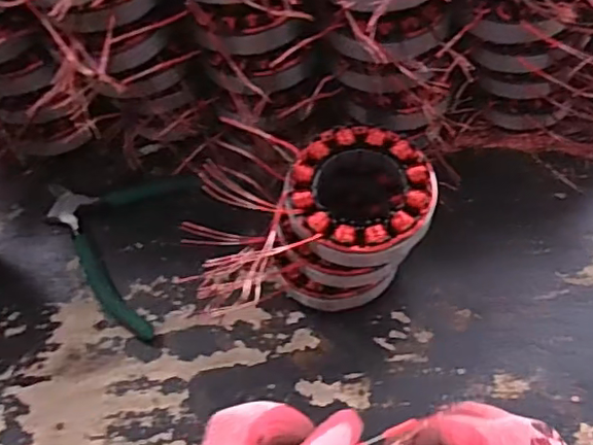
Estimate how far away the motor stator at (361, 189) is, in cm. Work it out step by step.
Edges: (285, 198), (437, 198)
Actual size: about 9.2 cm
Apparent size = 437 - 285 = 152 px
Focal length: about 600 px
Depth = focal length * actual size / apparent size = 600 * 9.2 / 152 = 36.3 cm
